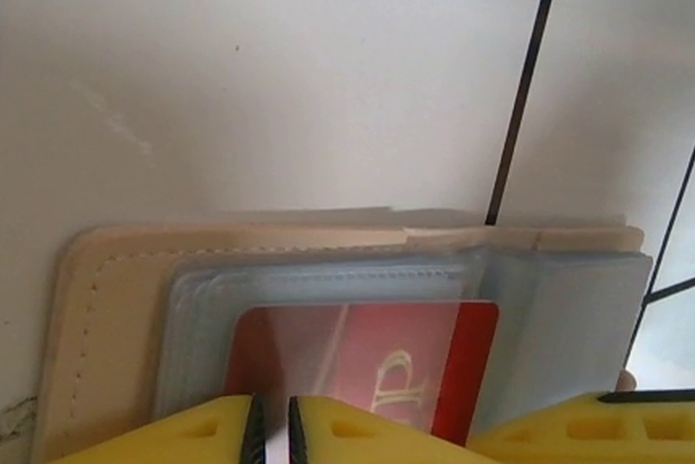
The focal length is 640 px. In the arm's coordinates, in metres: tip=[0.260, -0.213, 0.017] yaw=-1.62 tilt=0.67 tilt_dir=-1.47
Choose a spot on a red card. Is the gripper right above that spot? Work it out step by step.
Red card: at (374, 358)
Going straight down, the gripper lands at: (268, 418)
Offset right in the picture ~ 0.020 m
Offset up in the picture ~ 0.003 m
Picture right, in the arm's axes = (cos(yaw), sin(yaw)) = (cos(-1.62), sin(-1.62)) = (-0.049, -0.999)
Picture up, in the arm's axes = (-sin(yaw), cos(yaw)) = (0.999, -0.049)
Move = offset right * picture right + offset up * picture up = 0.020 * (-0.049, -0.999) + 0.003 * (0.999, -0.049) = (0.002, -0.020) m
Target = tip + move = (0.260, -0.213) + (0.002, -0.020) = (0.262, -0.233) m
Length of the move = sqrt(0.002**2 + (-0.020)**2) = 0.02010 m
Lined up (within 0.02 m)? 0.02010 >= 0.02, so no
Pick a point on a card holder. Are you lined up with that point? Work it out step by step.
Card holder: at (107, 317)
Going straight down, the gripper lands at: (268, 418)
Offset right in the picture ~ -0.021 m
Offset up in the picture ~ 0.022 m
Picture right, in the arm's axes = (cos(yaw), sin(yaw)) = (cos(-1.62), sin(-1.62)) = (-0.049, -0.999)
Picture up, in the arm's axes = (-sin(yaw), cos(yaw)) = (0.999, -0.049)
Move = offset right * picture right + offset up * picture up = -0.021 * (-0.049, -0.999) + 0.022 * (0.999, -0.049) = (0.023, 0.020) m
Target = tip + move = (0.260, -0.213) + (0.023, 0.020) = (0.283, -0.193) m
Length of the move = sqrt(0.023**2 + 0.020**2) = 0.030 m
Lined up (within 0.02 m)? 0.030 >= 0.02, so no
